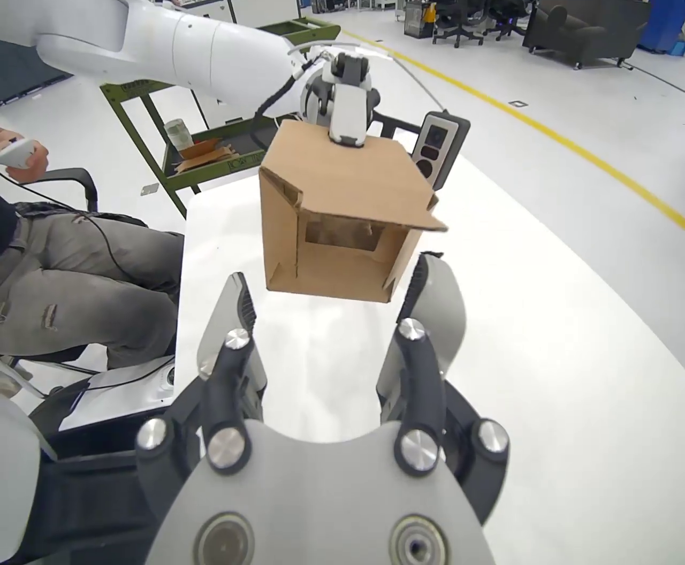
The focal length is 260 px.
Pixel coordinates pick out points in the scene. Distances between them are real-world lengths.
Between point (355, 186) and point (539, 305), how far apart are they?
35.4 cm

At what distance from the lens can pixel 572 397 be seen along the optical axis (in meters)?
0.261

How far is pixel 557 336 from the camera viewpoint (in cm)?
30.3

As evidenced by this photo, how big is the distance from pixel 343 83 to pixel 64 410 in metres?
0.854

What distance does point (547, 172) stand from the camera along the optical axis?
1314mm

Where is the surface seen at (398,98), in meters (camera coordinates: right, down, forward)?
(0.483, -1.280, 1.888)

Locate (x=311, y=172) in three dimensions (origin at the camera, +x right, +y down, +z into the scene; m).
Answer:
(-0.011, -0.045, 0.120)

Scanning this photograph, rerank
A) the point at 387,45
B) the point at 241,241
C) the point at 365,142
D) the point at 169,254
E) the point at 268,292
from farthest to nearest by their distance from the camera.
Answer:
the point at 387,45 → the point at 169,254 → the point at 241,241 → the point at 268,292 → the point at 365,142

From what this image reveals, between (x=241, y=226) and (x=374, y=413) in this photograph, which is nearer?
(x=374, y=413)

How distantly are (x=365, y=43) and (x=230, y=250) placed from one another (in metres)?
3.381

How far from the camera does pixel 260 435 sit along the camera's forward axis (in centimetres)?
6.1

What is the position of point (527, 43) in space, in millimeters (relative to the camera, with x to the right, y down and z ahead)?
(1801, -2095, 2152)

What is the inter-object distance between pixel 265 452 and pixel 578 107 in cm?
264.1

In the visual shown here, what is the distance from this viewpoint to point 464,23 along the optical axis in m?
2.357

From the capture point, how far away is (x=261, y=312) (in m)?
0.377

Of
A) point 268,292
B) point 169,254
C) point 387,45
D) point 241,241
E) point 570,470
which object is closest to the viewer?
point 570,470

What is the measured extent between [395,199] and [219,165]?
90.0 cm

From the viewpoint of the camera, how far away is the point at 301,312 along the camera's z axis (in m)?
0.370

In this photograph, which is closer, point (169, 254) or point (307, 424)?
point (307, 424)

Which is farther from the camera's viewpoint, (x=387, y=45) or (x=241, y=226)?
(x=387, y=45)

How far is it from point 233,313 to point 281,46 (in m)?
0.302

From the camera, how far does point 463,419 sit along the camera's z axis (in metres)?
0.067

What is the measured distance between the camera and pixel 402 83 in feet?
6.705
